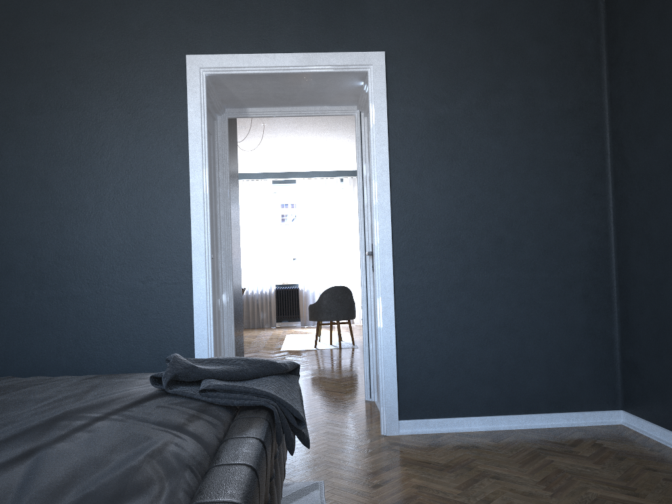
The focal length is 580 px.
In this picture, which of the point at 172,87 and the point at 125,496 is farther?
the point at 172,87

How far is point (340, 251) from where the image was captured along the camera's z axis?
10.9 m

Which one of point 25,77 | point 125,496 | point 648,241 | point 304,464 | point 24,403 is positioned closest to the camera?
point 125,496

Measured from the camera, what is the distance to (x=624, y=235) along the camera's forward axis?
135 inches

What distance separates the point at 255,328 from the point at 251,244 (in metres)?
1.57

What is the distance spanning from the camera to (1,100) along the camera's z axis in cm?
339

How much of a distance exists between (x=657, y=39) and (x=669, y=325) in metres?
1.49

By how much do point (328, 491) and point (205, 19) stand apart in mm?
2711

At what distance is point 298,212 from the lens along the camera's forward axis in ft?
35.9

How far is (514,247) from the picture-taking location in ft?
11.5

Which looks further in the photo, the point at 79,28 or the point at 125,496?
the point at 79,28

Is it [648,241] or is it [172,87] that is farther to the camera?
[172,87]

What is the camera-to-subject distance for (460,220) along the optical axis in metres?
3.50

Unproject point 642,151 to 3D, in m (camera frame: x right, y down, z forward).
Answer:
(1.69, -0.60, 3.21)

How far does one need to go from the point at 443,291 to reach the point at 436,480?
1173 millimetres

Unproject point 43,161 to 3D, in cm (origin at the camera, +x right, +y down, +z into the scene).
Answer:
(-171, -58, 339)

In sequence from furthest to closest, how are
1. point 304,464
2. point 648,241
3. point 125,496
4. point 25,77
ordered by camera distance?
point 25,77
point 648,241
point 304,464
point 125,496

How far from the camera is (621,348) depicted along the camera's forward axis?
3.50 meters

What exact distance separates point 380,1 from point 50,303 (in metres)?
2.64

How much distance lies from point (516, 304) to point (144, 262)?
2224mm

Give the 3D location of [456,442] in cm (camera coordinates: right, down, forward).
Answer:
(67, 101, 323)

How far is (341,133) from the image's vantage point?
8462mm

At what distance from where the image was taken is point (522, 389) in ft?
11.5
